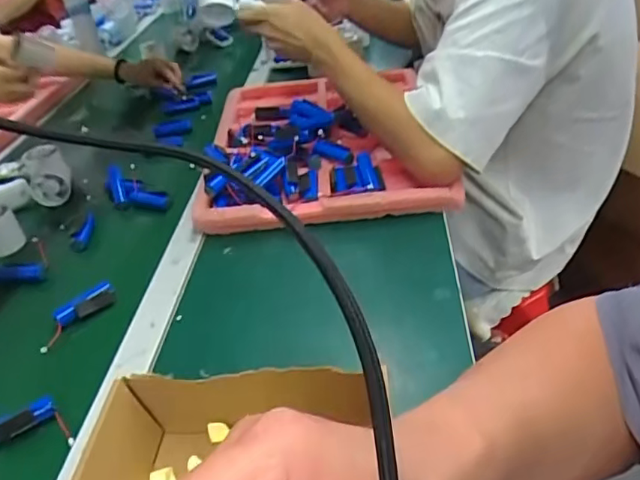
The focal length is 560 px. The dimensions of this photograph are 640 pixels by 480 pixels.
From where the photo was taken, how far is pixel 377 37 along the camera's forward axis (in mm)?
1264

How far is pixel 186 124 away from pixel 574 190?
2.025ft

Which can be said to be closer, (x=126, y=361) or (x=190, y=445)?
(x=190, y=445)

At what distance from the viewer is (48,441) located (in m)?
0.50

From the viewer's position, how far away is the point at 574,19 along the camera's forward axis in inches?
26.71

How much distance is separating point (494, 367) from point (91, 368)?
567mm

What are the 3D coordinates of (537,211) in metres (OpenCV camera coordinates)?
(0.312, -0.041, 0.808)

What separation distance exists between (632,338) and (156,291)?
455 millimetres

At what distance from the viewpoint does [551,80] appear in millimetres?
727

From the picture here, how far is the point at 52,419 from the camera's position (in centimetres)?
49.0

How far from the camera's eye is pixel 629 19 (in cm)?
72.5

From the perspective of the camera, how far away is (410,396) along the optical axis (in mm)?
482

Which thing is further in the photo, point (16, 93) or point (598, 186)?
point (16, 93)

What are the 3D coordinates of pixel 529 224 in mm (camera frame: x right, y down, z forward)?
(303, -22, 815)

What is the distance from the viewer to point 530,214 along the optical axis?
80.6cm

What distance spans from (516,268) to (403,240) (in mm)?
311

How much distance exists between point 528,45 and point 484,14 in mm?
62

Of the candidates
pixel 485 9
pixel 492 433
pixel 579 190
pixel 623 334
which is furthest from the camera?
pixel 579 190

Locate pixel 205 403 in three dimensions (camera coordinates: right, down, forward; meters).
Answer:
(-0.088, 0.126, 0.430)

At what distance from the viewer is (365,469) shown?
0.594 feet

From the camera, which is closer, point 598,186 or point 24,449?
point 24,449

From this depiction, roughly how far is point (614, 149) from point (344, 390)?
1.988ft

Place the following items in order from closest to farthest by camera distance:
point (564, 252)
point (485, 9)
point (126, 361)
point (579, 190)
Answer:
point (126, 361) → point (485, 9) → point (579, 190) → point (564, 252)
